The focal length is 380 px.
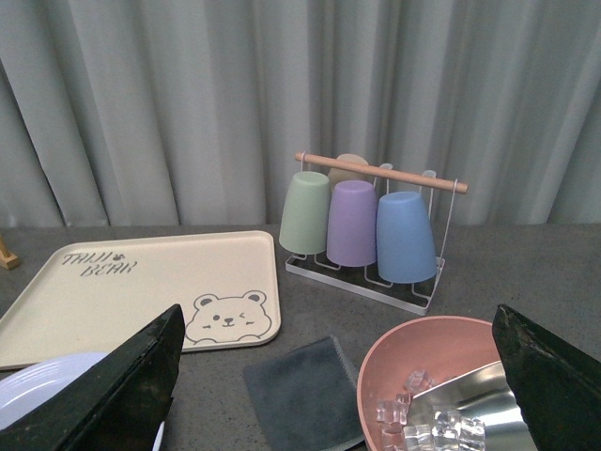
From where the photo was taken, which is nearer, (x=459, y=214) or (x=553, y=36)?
(x=553, y=36)

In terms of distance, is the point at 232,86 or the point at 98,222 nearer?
the point at 232,86

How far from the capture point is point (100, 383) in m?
0.070

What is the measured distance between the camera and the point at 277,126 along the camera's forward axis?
26.63 inches

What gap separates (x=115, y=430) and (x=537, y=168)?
81.8cm

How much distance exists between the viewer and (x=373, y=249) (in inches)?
20.41

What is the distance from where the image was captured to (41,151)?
2.132ft

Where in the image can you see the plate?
(56,389)

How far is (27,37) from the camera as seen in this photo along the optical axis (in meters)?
0.562

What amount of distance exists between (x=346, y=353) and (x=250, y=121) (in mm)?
421

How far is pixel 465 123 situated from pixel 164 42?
21.31 inches

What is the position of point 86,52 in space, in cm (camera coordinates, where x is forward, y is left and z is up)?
(56.3, 32.6, 27.0)

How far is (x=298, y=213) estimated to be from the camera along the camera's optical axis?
1.764 feet

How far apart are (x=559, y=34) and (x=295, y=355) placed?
25.53 inches

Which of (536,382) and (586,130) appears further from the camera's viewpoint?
(586,130)

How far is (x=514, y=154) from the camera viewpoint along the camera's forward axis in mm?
703

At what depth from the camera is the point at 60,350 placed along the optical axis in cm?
48.0

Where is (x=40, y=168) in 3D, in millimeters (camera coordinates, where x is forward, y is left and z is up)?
(687, 483, 114)
